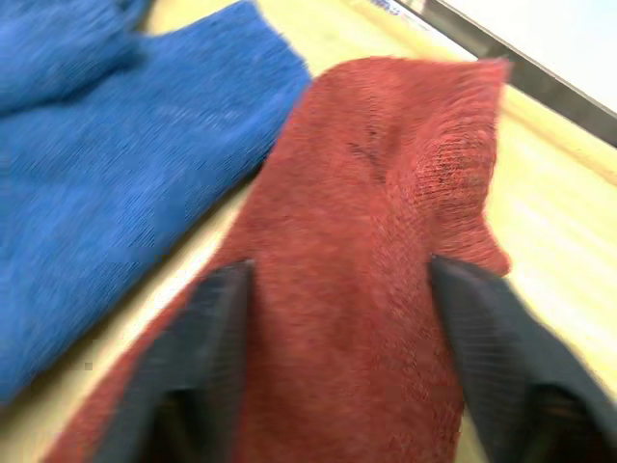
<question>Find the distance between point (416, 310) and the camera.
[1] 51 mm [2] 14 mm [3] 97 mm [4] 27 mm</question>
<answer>3</answer>
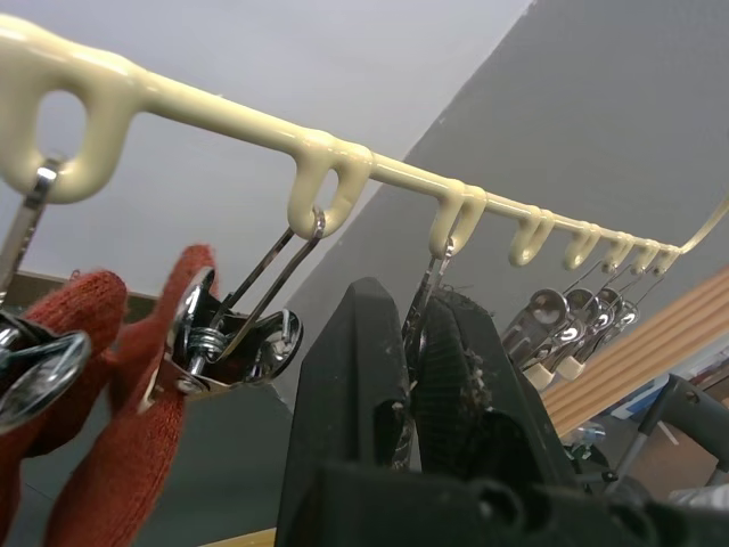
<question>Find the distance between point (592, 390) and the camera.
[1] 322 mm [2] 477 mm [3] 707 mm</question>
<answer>2</answer>
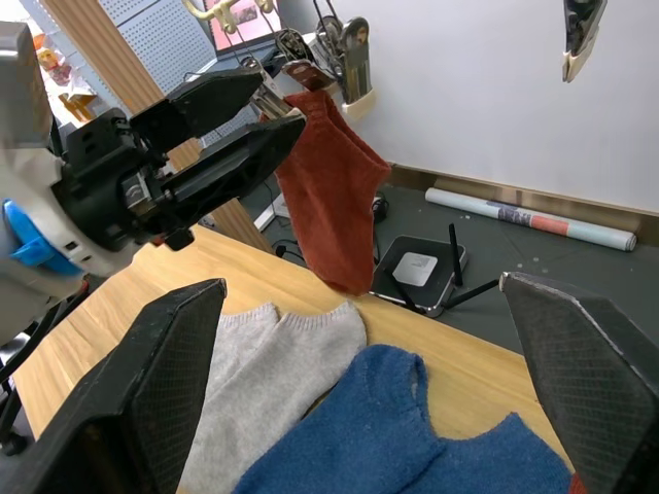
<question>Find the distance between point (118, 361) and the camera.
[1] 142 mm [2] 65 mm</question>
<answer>2</answer>
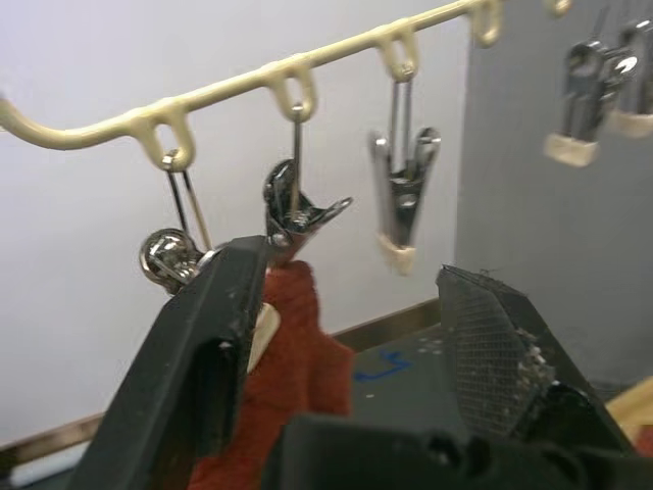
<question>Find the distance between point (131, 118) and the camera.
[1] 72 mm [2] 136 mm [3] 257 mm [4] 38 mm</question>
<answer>2</answer>
